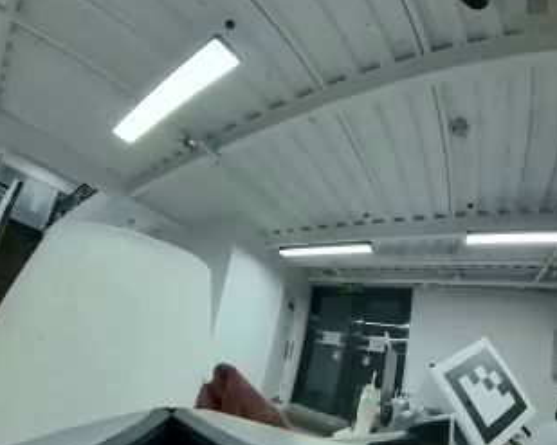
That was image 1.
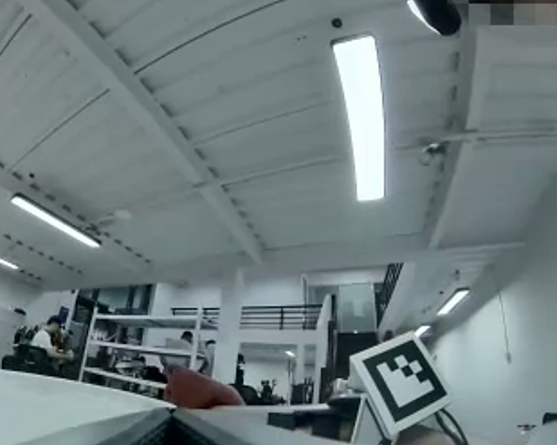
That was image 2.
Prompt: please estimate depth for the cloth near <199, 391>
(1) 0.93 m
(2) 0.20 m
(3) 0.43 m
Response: 2

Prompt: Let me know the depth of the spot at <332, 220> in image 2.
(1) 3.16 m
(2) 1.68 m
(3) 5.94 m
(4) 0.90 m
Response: 1

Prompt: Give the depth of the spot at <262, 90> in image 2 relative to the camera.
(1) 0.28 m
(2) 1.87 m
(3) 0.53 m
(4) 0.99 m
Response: 2

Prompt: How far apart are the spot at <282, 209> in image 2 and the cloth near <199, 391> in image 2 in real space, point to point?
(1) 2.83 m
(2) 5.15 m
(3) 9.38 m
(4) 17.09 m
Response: 1

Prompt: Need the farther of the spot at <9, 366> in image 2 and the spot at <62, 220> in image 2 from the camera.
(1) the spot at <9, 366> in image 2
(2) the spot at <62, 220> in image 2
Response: 2

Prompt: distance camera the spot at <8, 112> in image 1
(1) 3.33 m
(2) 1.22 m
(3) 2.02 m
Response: 3

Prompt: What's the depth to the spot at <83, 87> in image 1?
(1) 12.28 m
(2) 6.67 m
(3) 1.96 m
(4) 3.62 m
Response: 3

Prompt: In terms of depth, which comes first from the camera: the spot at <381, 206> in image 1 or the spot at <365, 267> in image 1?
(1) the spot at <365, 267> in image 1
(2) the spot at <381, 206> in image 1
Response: 2

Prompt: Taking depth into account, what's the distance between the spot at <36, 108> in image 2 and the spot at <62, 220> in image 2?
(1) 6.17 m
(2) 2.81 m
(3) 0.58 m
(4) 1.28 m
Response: 4

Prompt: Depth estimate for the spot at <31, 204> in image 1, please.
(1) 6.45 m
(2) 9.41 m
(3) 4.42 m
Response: 3

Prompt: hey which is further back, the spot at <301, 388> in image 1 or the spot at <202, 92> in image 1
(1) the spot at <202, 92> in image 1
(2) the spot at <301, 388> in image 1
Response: 2

